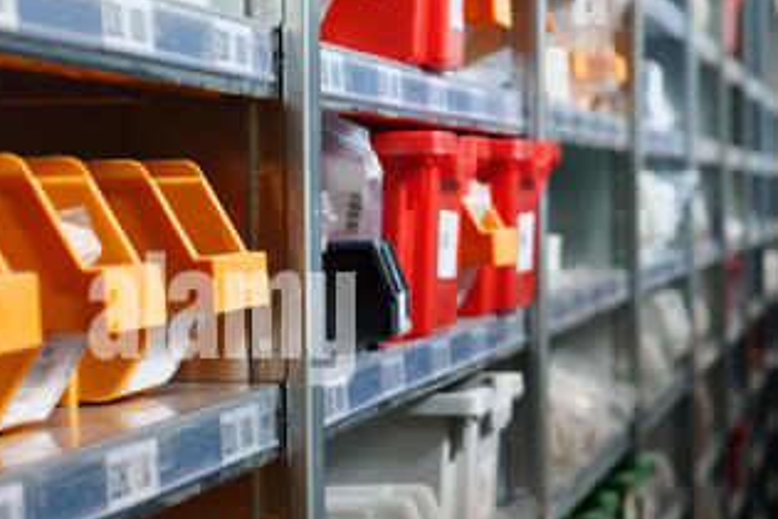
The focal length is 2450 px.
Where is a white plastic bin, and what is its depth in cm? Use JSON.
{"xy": [463, 458], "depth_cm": 325.5}
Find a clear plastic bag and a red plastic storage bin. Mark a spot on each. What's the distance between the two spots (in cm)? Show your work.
Clear plastic bag: pixel (351, 181), depth ≈ 285.7 cm
Red plastic storage bin: pixel (426, 218), depth ≈ 302.1 cm
Gap across the image ≈ 10.6 cm
Depth gap = 302.1 - 285.7 = 16.4 cm
Total distance = √(gap across the image² + depth gap²) = √(10.6² + 16.4²) = 19.5 cm
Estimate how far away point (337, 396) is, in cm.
259.5
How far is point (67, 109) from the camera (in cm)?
253.4
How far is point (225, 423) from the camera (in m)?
2.354
